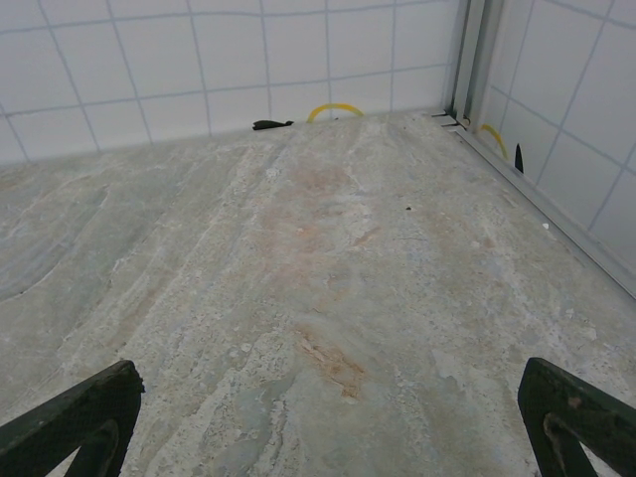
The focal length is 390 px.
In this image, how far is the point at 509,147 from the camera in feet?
1.462

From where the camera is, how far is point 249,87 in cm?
44.9

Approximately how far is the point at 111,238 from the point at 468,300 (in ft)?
0.871

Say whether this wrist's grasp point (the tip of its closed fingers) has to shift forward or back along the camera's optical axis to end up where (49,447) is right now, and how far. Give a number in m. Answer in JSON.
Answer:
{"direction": "back", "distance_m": 0.029}

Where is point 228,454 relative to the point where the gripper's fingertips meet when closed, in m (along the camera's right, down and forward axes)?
(-0.045, 0.065, 0.083)

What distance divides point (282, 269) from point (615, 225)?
0.921 ft

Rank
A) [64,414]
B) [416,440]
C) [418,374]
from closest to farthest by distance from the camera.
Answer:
[64,414]
[416,440]
[418,374]

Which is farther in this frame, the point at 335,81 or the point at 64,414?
the point at 335,81

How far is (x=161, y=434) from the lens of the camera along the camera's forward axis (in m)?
0.186

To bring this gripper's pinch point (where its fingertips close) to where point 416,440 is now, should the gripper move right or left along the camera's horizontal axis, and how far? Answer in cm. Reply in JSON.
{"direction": "right", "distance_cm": 4.2}

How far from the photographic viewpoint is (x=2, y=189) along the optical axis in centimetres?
36.8

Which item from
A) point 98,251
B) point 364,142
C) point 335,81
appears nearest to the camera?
point 98,251

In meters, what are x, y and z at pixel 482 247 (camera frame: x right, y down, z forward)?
(0.114, 0.006, 0.275)

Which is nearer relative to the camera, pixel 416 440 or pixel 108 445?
pixel 108 445

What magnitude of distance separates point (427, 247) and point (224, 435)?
177mm

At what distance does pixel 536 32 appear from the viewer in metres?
0.374

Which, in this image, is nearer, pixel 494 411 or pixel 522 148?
pixel 494 411

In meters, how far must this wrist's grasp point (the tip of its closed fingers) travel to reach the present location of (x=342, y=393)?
0.113

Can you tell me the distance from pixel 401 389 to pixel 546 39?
356 millimetres

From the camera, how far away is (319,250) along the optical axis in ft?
0.919

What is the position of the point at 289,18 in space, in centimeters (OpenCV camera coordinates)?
(-3.4, -23.5, 41.1)

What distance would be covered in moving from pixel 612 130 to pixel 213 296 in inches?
13.25

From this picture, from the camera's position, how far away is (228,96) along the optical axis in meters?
0.450

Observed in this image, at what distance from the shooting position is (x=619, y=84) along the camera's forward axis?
29.9 centimetres

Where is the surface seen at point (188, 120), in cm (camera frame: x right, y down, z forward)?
(-15.7, -14.0, 45.7)

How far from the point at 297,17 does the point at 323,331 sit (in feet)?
1.132

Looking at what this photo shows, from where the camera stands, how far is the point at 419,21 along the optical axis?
17.21 inches
